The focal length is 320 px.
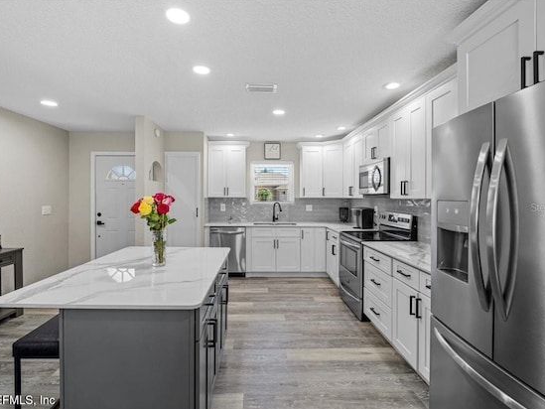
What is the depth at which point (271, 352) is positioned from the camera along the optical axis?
2792 millimetres

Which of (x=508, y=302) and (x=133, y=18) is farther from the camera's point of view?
(x=133, y=18)

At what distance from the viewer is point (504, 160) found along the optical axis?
1.14 m

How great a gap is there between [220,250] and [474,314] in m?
2.02

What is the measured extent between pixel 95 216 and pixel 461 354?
5.55 m

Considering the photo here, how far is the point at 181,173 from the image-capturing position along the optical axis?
5.32m

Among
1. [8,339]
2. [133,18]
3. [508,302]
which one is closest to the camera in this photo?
[508,302]

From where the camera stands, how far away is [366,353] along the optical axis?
2.82m

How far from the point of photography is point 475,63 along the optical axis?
1.78 metres

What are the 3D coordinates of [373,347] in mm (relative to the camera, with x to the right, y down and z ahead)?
(922, 1310, 2935)

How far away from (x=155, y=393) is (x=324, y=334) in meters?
2.10

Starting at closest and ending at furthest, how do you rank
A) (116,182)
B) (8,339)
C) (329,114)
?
1. (8,339)
2. (329,114)
3. (116,182)

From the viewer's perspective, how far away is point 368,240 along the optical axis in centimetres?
345

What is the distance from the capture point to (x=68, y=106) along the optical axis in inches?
151

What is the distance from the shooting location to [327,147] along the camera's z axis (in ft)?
18.9

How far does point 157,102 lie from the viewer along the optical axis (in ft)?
12.1

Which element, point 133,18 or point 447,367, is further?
point 133,18

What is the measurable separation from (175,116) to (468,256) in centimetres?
389

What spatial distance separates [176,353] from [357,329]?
240 centimetres

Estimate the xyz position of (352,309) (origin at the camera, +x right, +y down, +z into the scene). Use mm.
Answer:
(939, 1228, 3765)

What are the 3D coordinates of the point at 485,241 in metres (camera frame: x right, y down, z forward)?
(0.78, 0.14, 1.19)

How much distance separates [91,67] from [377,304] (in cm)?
334

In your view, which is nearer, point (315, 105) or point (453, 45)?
point (453, 45)
